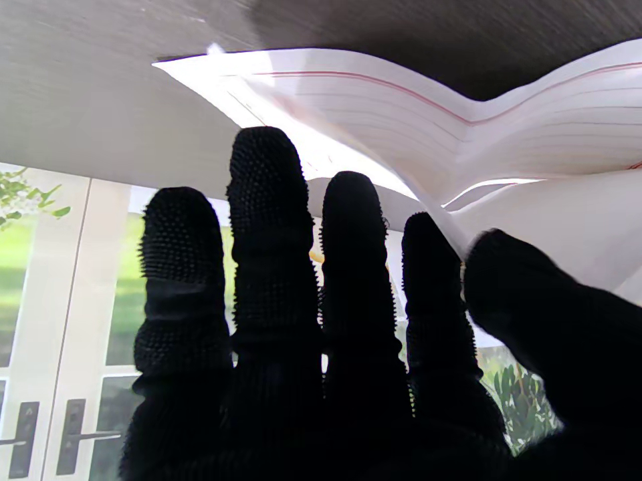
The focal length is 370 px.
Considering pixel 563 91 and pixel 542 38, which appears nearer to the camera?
pixel 542 38

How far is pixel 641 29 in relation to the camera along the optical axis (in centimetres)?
10.1

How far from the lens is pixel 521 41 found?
0.113 meters

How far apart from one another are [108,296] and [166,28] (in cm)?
38.5

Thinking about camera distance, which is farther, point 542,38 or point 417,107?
point 417,107

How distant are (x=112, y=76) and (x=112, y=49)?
26mm

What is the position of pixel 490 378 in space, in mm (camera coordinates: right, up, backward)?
(325, -265, -690)

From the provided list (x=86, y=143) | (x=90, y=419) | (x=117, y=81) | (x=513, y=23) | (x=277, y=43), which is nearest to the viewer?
(x=513, y=23)

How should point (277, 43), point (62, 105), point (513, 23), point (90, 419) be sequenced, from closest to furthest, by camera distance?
1. point (513, 23)
2. point (277, 43)
3. point (62, 105)
4. point (90, 419)

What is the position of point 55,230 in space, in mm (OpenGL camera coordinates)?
(-299, 12, -421)

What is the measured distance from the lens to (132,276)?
44.5 cm

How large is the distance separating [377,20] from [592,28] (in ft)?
0.208

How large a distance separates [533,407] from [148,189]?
821 millimetres

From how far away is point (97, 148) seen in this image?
30.0cm

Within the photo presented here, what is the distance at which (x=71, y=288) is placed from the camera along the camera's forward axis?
1.377 ft

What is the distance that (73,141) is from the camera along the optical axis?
0.290 metres

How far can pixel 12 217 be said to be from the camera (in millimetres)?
407

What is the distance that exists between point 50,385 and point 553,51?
1.686ft

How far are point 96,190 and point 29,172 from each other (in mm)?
67

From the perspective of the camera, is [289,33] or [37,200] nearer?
[289,33]

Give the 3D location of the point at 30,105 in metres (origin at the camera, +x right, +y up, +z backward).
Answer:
(-0.172, 0.080, -0.220)

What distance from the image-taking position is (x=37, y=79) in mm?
183

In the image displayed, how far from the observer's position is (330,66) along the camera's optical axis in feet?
0.450
